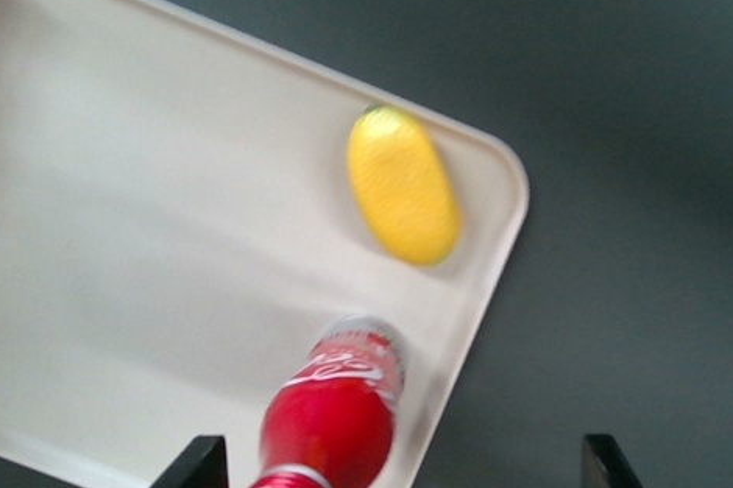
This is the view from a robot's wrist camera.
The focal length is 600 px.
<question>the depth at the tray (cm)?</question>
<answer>33.7 cm</answer>
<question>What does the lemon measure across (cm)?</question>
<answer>4.6 cm</answer>
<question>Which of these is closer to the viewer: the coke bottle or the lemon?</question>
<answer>The coke bottle</answer>
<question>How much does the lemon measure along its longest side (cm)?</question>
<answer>8.5 cm</answer>
